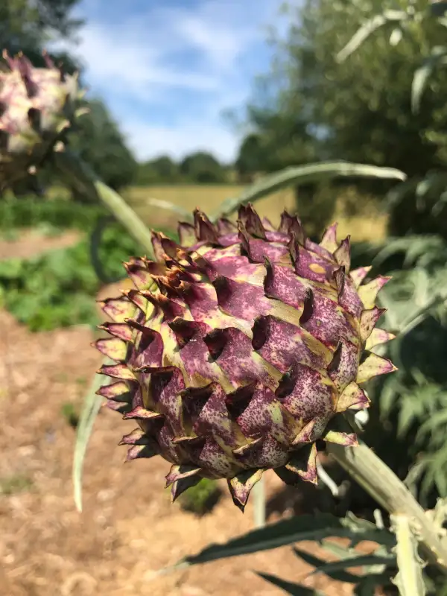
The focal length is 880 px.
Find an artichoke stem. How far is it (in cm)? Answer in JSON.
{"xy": [103, 196], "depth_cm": 32.8}
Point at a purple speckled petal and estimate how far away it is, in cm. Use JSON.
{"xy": [285, 344], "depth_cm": 23.6}
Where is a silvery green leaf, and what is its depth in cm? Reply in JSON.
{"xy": [304, 179], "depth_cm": 32.3}
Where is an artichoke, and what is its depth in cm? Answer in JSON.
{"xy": [242, 350], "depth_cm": 23.5}
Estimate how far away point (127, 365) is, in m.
0.253
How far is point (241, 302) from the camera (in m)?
0.240
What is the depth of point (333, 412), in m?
0.236
